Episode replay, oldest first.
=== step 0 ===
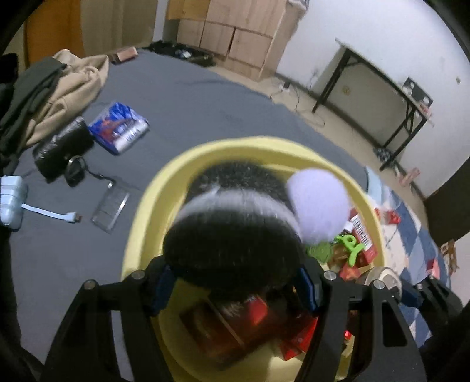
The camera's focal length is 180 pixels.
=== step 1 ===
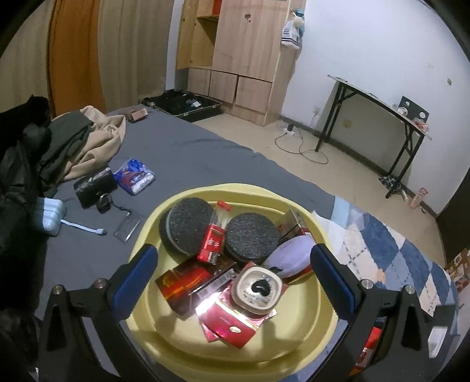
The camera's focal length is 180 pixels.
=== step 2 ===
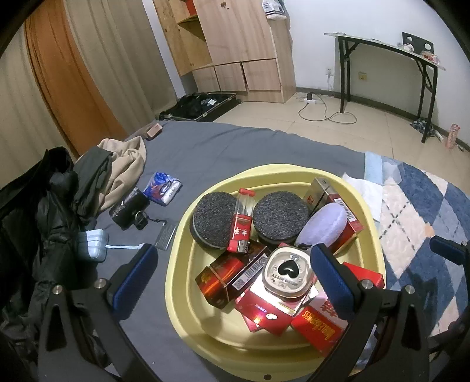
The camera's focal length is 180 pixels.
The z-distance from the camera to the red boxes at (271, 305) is 14.5 centimeters.
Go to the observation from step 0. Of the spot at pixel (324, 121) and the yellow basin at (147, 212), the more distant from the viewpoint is the spot at pixel (324, 121).
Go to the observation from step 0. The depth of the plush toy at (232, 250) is 6.4 centimeters.
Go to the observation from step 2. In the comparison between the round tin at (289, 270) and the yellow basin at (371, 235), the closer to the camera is the round tin.
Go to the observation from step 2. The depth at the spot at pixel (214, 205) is 21.5 centimeters.
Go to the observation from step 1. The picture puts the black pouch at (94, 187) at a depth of 24.7 centimeters.
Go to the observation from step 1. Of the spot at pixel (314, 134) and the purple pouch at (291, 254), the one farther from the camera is the spot at pixel (314, 134).
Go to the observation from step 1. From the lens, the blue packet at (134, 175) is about 29.7 centimeters away.
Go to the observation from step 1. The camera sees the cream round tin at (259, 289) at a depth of 14.2 centimeters.
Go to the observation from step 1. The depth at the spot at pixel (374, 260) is 23.4 centimeters.
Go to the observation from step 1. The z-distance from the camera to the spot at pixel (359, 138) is 154.3 centimeters.
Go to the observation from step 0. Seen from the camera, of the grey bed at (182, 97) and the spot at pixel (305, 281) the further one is the grey bed at (182, 97).
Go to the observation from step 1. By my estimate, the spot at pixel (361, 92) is 94.1 centimeters from the camera.
